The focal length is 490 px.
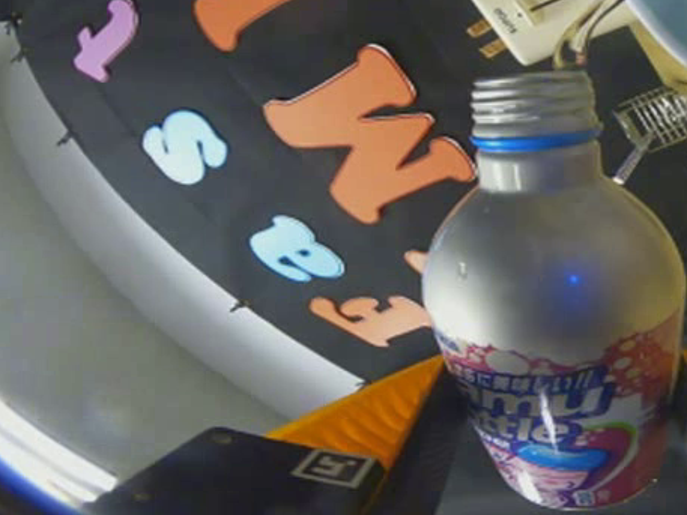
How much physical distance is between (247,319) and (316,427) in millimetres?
1624

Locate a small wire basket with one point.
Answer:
(663, 113)

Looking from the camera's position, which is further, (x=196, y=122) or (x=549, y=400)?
(x=196, y=122)

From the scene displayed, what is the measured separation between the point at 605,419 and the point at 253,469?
0.079m

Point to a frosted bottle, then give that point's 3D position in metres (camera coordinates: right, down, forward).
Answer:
[552, 287], at (0.039, 0.007, 0.088)

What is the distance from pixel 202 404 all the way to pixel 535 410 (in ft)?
7.040

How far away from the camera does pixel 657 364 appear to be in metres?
0.093

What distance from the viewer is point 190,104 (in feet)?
3.266

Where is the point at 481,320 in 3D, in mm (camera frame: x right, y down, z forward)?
(28, 15, 99)

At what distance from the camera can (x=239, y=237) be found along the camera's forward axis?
1211 mm

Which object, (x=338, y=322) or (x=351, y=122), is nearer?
(x=351, y=122)

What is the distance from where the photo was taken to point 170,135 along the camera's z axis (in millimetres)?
1064

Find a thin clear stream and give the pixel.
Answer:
[600, 11]

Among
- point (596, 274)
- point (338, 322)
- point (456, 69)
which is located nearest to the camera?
point (596, 274)

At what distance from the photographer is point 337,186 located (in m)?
1.034

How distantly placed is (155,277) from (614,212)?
1786 mm

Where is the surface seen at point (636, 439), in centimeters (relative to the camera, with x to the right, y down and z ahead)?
(6.9, 5.8, 10.4)

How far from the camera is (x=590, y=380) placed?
9.3 cm

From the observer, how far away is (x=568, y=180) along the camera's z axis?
0.093m

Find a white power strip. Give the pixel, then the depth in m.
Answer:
(525, 11), 0.401 m

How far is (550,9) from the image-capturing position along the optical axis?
0.392 meters
